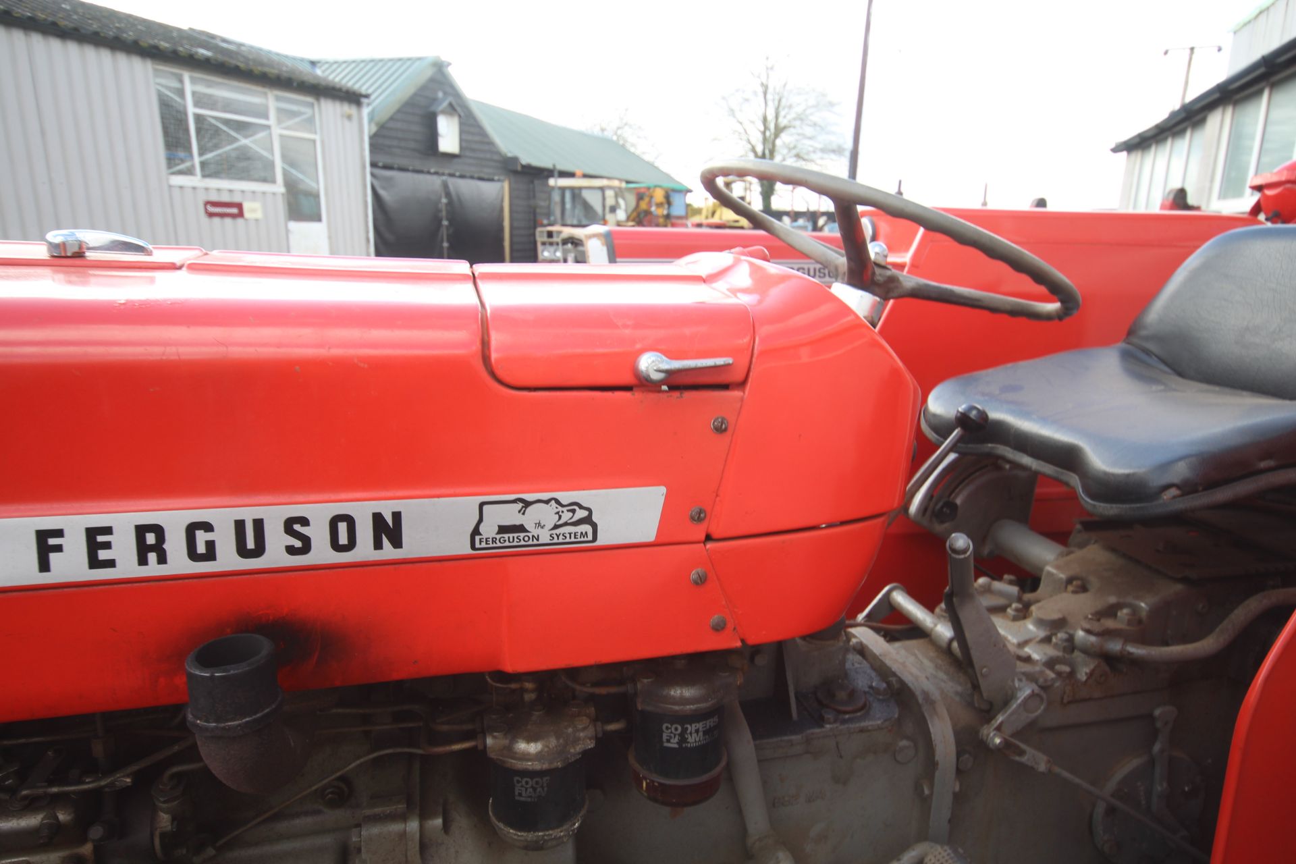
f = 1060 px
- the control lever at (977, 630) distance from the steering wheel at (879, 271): 426 millimetres
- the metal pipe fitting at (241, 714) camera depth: 835 millimetres
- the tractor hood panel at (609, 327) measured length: 239 millimetres
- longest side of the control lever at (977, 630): 207 millimetres
